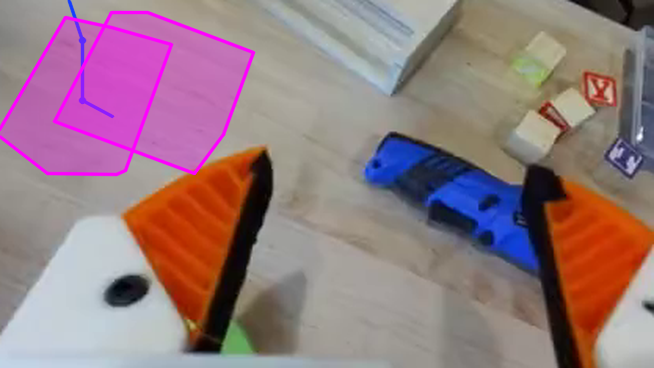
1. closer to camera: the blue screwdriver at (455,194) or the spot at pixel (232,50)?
The blue screwdriver at (455,194).
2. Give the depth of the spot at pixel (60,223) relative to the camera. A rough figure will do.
0.40 metres.
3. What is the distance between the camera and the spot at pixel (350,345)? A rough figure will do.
0.39 metres.
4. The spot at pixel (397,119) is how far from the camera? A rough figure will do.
0.46 metres.
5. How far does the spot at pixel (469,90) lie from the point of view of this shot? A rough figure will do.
0.47 metres.
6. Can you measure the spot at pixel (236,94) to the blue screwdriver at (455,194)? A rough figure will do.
0.18 metres.
